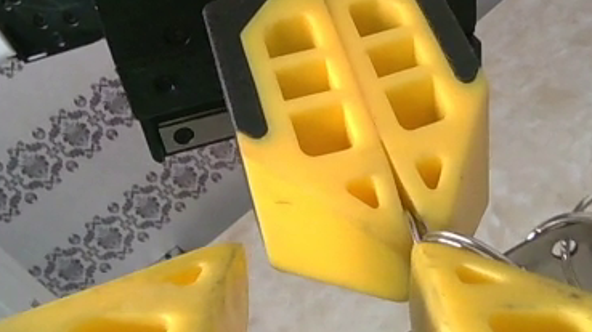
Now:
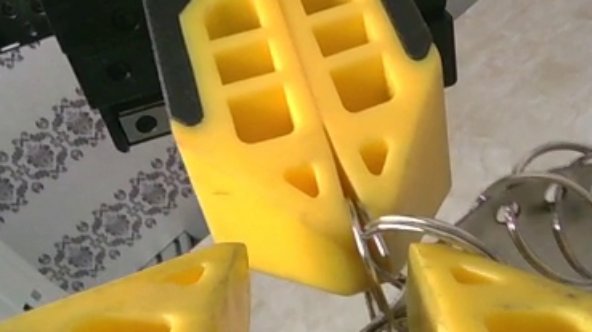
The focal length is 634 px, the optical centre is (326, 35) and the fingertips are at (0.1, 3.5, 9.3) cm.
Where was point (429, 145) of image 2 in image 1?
[478, 160]
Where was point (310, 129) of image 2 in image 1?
[369, 144]
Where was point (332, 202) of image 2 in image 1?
[392, 214]
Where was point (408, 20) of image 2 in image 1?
[456, 44]
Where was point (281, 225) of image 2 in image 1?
[342, 234]
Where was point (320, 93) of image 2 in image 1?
[376, 111]
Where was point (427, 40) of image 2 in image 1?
[475, 64]
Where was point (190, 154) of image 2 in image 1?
[255, 165]
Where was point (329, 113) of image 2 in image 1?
[386, 130]
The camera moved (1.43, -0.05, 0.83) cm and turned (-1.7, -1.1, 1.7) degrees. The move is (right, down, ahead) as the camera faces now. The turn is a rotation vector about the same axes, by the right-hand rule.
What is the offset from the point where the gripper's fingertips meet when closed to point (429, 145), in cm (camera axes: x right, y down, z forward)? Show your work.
In image 1: (478, 160)
Lens distortion: small
Corrected for the turn = (478, 160) rotated by (1.7, 1.1, -1.7) degrees = (493, 136)
Parallax in x = 493 − 429 = 64 px
Pixels from centre = 493 − 326 = 167 px
Depth = (focal length × move right − pixels from centre × move ahead) / parallax = (634 × 1.43 − 167 × 0.83) / 64 = (906.62 − 138.61) / 64 = 768.01 / 64 = 12.0 cm
Right of the camera = (x − centre x) × depth / focal length = (429 − 326) × 12.0 / 634 = 1.9 cm
Down from the camera = (y − centre y) × depth / focal length = (145 − 35) × 12.0 / 634 = 2.1 cm
Offset = (right, down, depth) − fingertips = (1.9, 2.1, 12.0) − (0.1, 3.5, 9.3) = (1.8, -1.4, 2.7) cm
Would the fingertips close on that exact spot? no
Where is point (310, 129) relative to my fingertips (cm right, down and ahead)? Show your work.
In image 1: (369, 144)
Lens distortion: small
Corrected for the turn = (369, 144) rotated by (1.7, 1.1, -1.7) degrees = (384, 123)
Parallax in x = 384 − 310 = 74 px
Pixels from centre = 384 − 326 = 58 px
Depth = (focal length × move right − pixels from centre × move ahead) / parallax = (634 × 1.43 − 58 × 0.83) / 74 = (906.62 − 48.14) / 74 = 858.48 / 74 = 11.6 cm
Right of the camera = (x − centre x) × depth / focal length = (310 − 326) × 11.6 / 634 = -0.3 cm
Down from the camera = (y − centre y) × depth / focal length = (129 − 35) × 11.6 / 634 = 1.7 cm
Offset = (right, down, depth) − fingertips = (-0.3, 1.7, 11.6) − (0.1, 3.5, 9.3) = (-0.4, -1.8, 2.3) cm
Would the fingertips close on that exact spot? no
